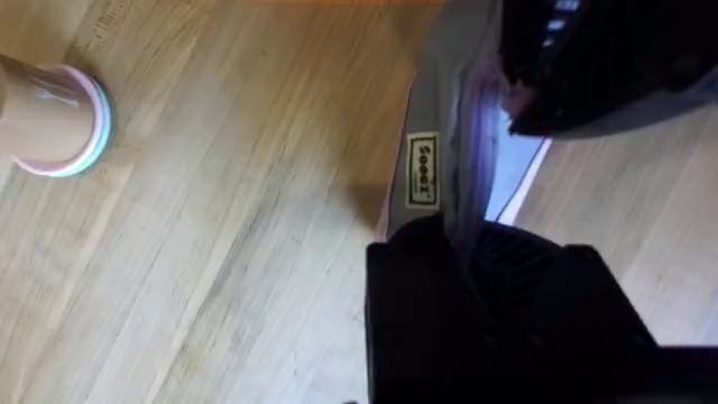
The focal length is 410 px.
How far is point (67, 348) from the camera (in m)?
0.297
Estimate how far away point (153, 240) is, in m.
0.290
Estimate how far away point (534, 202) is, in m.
0.253
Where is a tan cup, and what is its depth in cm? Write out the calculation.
Location: (51, 118)
Edge pixels: (47, 72), (47, 161)
Apparent size = 161 − 72 = 89 px
Actual size ≈ 5.7 cm
Distance from the camera = focal length × actual size / apparent size = 410 × 5.7 / 89 = 26.3 cm
